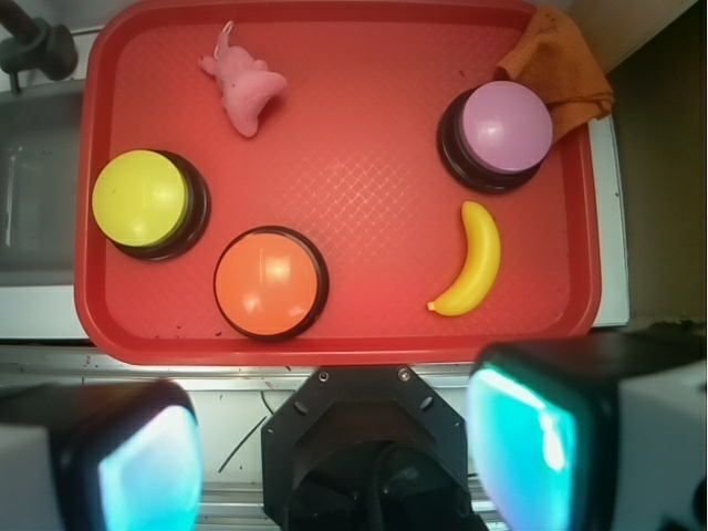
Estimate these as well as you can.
- the surface at (188, 121) further from lens than the orange button at (267, 281)
(yes/no)
- Yes
- Estimate the distance from the camera to the pink button at (503, 131). Answer in a sentence.
- I'd estimate 26.1 centimeters.
- Estimate the camera's range to the yellow button at (142, 199). Tell me briefly.
- Approximately 26.0 centimeters.
- distance camera the banana at (475, 262)
Tell me briefly.
- Depth: 27.2 centimeters.
- From this vantage point, how far off is the surface at (252, 503)? Tell me briefly.
- Maybe 28.2 centimeters.
- The surface at (495, 294) — depth? Answer in a sentence.
- That's 29.3 centimeters.
- How far does the camera sit from the surface at (340, 325)? Tell me briefly.
- 28.9 centimeters.
- From the camera, how far is the surface at (698, 170)? Tell me briefly.
- 23.0 centimeters from the camera.
